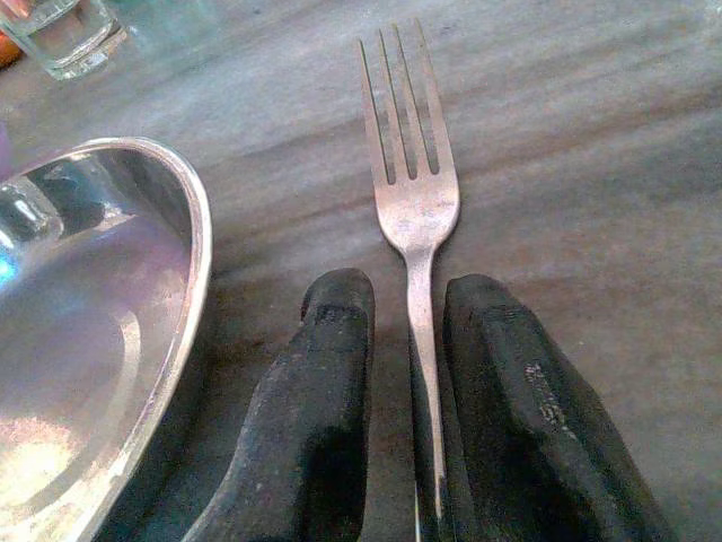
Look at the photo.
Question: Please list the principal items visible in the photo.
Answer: A fork, a shiny metal dish, a clear glass, and black gripper fingers.

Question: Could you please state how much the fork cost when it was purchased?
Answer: The photo cannot show its price.

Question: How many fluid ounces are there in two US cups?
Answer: Two US cups are equal to sixteen US fluid ounces.

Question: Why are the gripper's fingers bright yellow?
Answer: They are not yellow; they are black.

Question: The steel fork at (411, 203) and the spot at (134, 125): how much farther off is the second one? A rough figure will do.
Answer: 9 cm

